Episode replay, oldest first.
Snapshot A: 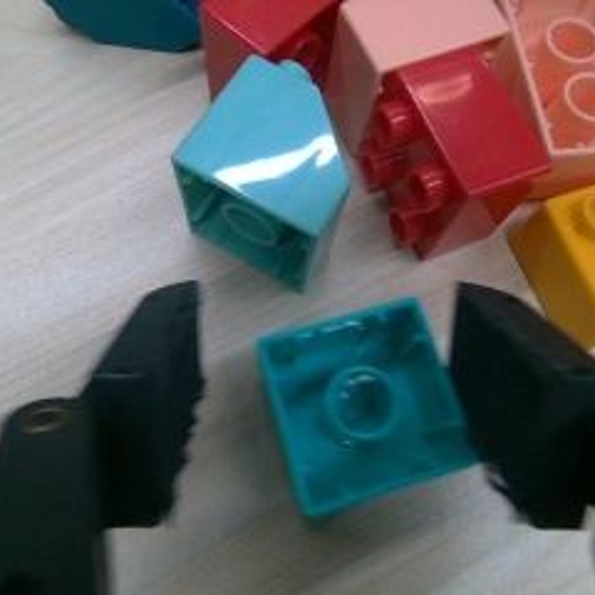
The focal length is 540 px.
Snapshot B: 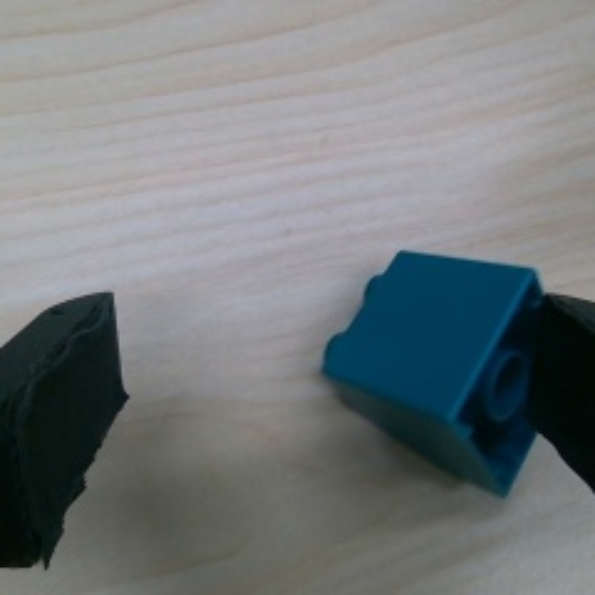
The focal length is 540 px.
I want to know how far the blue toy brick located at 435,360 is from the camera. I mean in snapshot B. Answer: 9.5 centimetres.
